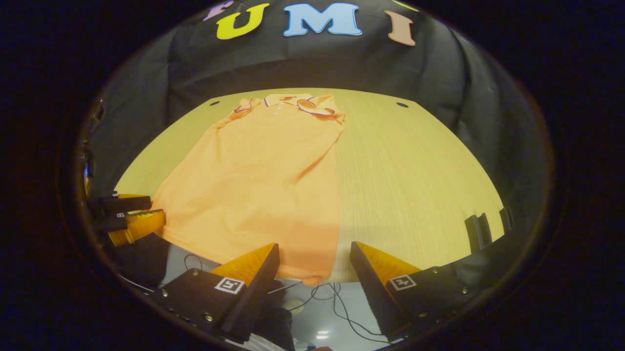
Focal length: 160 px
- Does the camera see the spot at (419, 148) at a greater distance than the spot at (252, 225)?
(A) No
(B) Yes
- B
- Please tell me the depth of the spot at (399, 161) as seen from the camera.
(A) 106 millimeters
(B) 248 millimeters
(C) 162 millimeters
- B
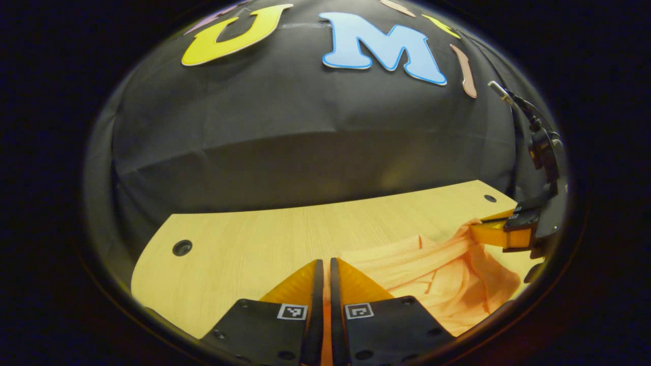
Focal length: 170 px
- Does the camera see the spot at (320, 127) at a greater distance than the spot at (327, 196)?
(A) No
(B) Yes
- A
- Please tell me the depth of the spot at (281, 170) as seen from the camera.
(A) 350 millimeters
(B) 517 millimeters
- A
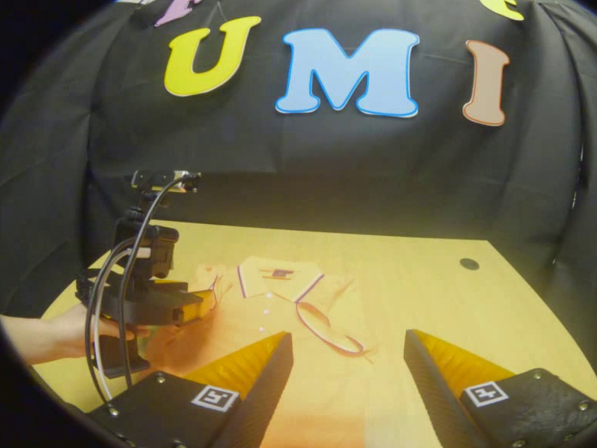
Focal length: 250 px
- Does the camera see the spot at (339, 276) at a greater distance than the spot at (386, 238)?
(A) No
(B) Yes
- A
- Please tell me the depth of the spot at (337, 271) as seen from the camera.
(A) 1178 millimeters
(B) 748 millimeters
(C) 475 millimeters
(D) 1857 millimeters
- C
